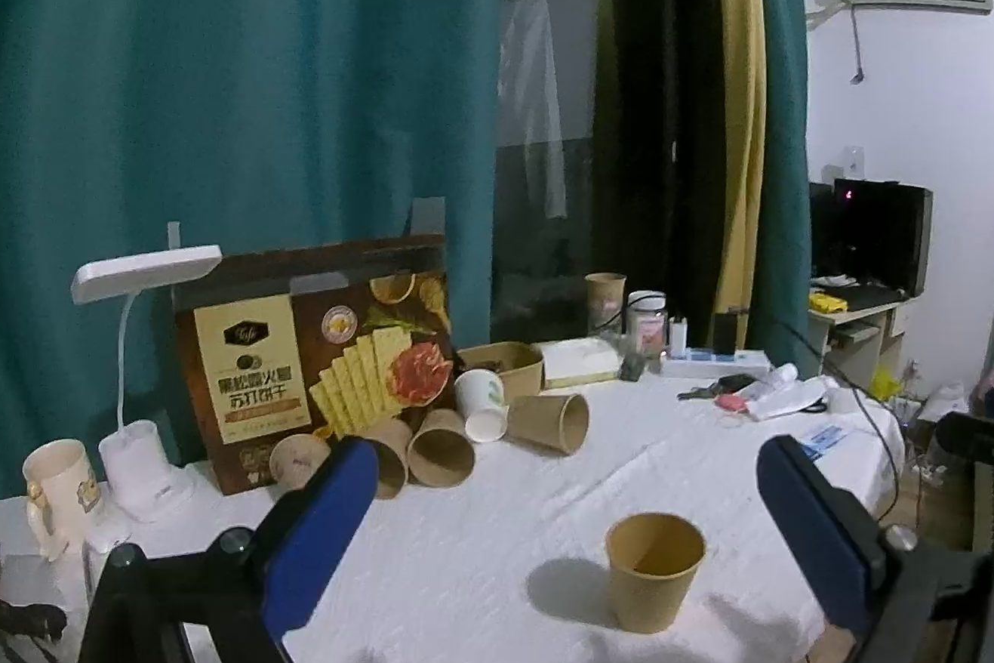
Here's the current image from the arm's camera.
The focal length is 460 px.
Edge to edge, the brown cup at pixel <555, 419> spans 61 mm.
Taking its longest dimension, the brown cup at pixel <555, 419> measures about 101 mm.
Taking depth into account, the tan paper cup at pixel <656, 552> and the brown cup at pixel <555, 419> are 226 mm apart.
